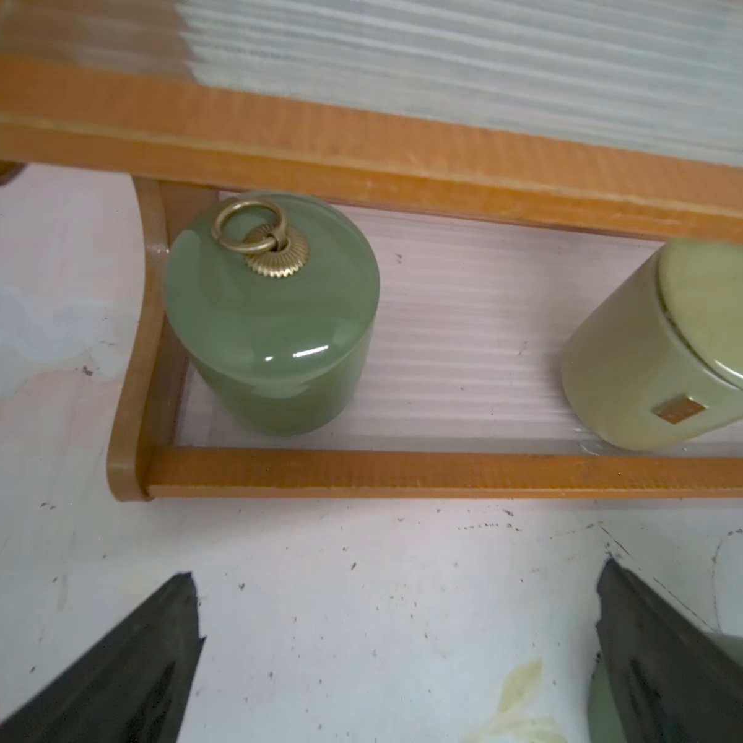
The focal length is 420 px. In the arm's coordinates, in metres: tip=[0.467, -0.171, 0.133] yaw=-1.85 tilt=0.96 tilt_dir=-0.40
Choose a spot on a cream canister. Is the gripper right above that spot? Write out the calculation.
Cream canister: pixel (670, 359)
Going straight down, the gripper lands at: (360, 597)
Gap right in the picture ~ 0.114 m
Gap up in the picture ~ 0.080 m
Picture right, in the arm's axes = (cos(yaw), sin(yaw)) = (cos(-1.85), sin(-1.85)) = (-0.276, -0.961)
Picture up, in the arm's axes = (-sin(yaw), cos(yaw)) = (0.961, -0.276)
Move = gap right * picture right + gap up * picture up = 0.114 * (-0.276, -0.961) + 0.080 * (0.961, -0.276) = (0.045, -0.132) m
Goal = tip + move = (0.467, -0.171) + (0.045, -0.132) = (0.512, -0.303) m
Length of the move = sqrt(0.045**2 + (-0.132)**2) = 0.139 m
Lined up (within 0.02 m)? 0.139 >= 0.02, so no
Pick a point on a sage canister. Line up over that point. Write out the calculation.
Sage canister: pixel (265, 334)
Going straight down, the gripper lands at: (360, 597)
Gap right in the picture ~ -0.042 m
Gap up in the picture ~ 0.071 m
Picture right, in the arm's axes = (cos(yaw), sin(yaw)) = (cos(-1.85), sin(-1.85)) = (-0.276, -0.961)
Picture up, in the arm's axes = (-sin(yaw), cos(yaw)) = (0.961, -0.276)
Move = gap right * picture right + gap up * picture up = -0.042 * (-0.276, -0.961) + 0.071 * (0.961, -0.276) = (0.080, 0.021) m
Goal = tip + move = (0.467, -0.171) + (0.080, 0.021) = (0.547, -0.150) m
Length of the move = sqrt(0.080**2 + 0.021**2) = 0.083 m
Lined up to begin with (within 0.02 m)? 0.083 >= 0.02, so no
